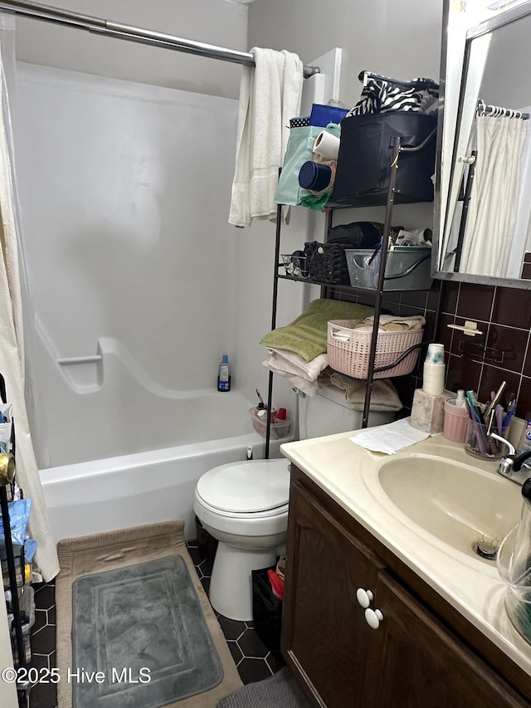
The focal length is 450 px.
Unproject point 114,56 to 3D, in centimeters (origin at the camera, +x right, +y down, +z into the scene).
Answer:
(-75, -147, 222)

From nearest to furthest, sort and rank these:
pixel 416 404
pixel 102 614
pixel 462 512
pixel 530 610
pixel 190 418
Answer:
pixel 530 610 < pixel 462 512 < pixel 416 404 < pixel 102 614 < pixel 190 418

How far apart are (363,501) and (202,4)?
100 inches

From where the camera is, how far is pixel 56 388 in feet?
7.75

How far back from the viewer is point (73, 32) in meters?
2.12

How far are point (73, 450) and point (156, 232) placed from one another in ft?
4.14

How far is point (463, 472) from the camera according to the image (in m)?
1.06

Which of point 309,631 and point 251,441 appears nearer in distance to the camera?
point 309,631

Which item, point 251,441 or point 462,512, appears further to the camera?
point 251,441

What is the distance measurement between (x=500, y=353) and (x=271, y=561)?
1.06 meters

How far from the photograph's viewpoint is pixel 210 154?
2.49 m

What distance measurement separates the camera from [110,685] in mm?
1355

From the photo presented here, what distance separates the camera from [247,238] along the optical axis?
8.18 feet

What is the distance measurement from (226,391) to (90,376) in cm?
78

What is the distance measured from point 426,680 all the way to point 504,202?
1027 millimetres

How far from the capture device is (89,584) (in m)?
1.72

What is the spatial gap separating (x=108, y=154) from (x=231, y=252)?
82cm

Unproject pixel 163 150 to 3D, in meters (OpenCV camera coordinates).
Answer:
(-0.54, -1.08, 2.39)

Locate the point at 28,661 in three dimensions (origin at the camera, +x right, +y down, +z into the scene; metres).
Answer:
(-0.74, 0.96, 1.40)

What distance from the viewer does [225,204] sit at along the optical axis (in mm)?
2588

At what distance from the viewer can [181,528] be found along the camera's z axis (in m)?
1.95

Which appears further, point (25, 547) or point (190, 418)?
point (190, 418)

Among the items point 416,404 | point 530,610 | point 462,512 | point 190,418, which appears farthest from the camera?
point 190,418
